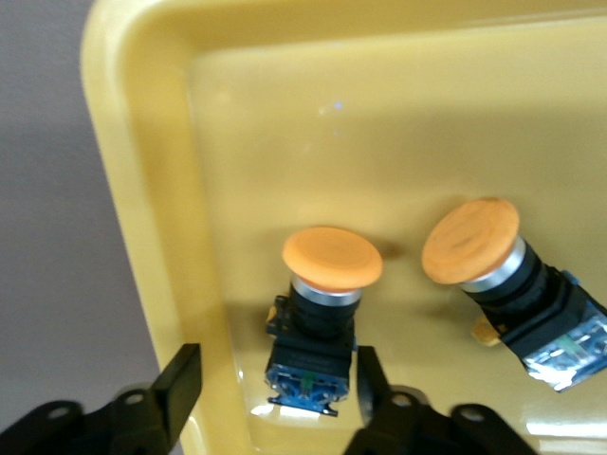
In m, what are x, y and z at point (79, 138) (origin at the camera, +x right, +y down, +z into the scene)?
(-0.099, -0.039, 0.159)

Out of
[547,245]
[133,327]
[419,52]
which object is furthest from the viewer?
[133,327]

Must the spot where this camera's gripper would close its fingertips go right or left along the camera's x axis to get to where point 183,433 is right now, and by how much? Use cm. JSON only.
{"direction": "left", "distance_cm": 4.7}

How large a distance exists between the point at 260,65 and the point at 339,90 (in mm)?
31

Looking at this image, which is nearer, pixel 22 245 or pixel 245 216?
pixel 245 216

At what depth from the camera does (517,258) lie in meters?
0.125

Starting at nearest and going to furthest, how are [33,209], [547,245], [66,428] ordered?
[66,428], [547,245], [33,209]

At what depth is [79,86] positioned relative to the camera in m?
0.151

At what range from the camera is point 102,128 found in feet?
0.403

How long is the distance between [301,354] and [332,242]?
48 millimetres

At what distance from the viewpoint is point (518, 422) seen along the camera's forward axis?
0.623ft

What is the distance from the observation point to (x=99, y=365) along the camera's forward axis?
208mm

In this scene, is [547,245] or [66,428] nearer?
[66,428]

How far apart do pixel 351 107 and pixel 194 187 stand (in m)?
0.072

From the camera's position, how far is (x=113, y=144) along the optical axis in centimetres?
12.5

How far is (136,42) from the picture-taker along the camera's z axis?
0.375ft

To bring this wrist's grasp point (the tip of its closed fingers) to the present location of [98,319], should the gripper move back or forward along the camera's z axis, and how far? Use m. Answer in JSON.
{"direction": "forward", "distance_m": 0.032}

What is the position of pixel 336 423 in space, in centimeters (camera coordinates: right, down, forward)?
(1.7, 10.8, 20.3)

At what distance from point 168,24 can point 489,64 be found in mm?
110

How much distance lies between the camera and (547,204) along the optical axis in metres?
0.146

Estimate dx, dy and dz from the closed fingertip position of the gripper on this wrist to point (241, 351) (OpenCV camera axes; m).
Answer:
(-0.023, 0.004, 0.027)

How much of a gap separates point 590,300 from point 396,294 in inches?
2.85

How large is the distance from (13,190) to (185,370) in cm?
12.3

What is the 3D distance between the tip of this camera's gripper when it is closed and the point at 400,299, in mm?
61

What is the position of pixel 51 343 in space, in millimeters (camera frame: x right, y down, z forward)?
(-144, 65, 206)

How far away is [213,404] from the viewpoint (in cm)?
18.0
